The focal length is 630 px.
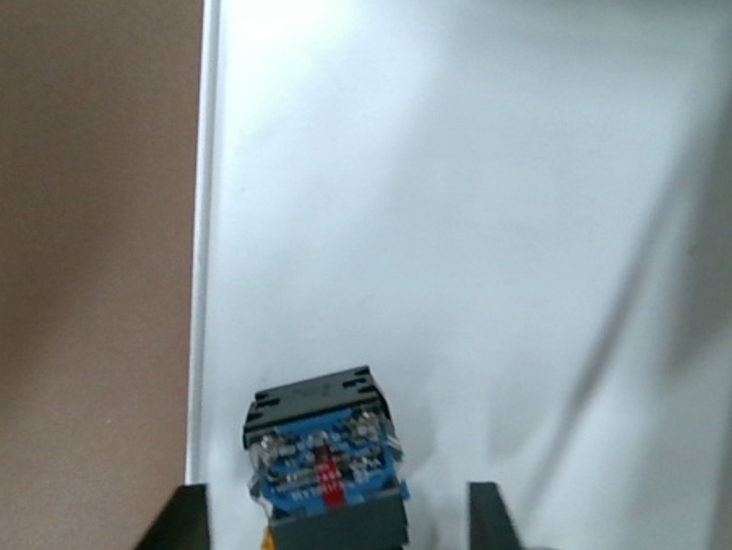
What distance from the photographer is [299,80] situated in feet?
0.64

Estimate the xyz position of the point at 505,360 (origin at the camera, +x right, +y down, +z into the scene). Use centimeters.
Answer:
(4.7, 2.9, 20.9)

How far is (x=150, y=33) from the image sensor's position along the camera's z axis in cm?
23.0

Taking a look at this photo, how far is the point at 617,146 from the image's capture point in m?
0.20

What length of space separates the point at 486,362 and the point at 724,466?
0.10 metres

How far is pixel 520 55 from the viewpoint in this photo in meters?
0.19

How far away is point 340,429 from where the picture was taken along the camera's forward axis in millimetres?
162

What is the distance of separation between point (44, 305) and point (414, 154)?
0.507ft

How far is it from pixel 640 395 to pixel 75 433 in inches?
8.50

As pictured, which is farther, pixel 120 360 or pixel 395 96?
pixel 120 360

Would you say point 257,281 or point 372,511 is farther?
point 257,281

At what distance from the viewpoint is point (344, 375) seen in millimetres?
194

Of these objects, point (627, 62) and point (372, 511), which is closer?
point (372, 511)

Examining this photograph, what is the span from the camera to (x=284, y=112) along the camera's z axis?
196 mm

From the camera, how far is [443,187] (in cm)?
19.9

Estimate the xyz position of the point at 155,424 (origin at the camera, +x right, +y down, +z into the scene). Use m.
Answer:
(-0.085, 0.060, 0.255)

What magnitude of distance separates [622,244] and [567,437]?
0.225ft
